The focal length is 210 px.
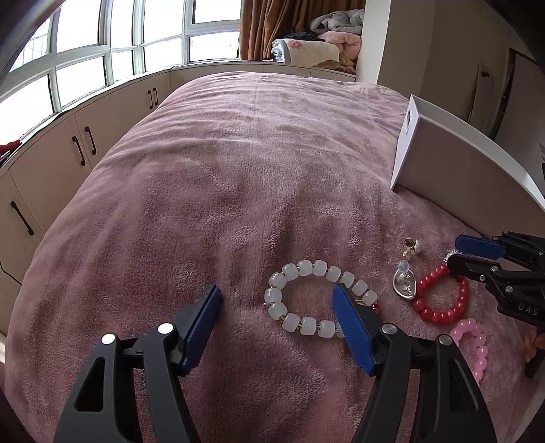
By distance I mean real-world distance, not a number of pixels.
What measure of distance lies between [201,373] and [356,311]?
81mm

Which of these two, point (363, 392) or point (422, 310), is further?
point (422, 310)

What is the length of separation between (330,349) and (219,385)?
0.06 metres

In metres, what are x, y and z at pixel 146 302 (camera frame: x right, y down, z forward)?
(-0.075, 0.039, 0.101)

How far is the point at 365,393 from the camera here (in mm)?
83

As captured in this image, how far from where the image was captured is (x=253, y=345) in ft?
0.32

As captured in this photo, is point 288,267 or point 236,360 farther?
point 288,267

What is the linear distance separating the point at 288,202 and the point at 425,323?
143 mm

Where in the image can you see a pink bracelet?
(471, 344)

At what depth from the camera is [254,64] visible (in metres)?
1.14

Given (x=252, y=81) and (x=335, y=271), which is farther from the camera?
(x=252, y=81)

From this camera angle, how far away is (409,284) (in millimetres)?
129

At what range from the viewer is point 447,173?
0.547 ft

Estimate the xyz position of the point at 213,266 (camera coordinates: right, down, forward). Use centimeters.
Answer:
(-3.7, 1.9, 12.4)

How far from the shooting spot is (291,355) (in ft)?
0.32

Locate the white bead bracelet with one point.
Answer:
(308, 270)

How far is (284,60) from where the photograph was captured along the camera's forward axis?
3.645 ft

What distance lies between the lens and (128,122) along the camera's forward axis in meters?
0.77

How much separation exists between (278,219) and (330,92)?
0.52m
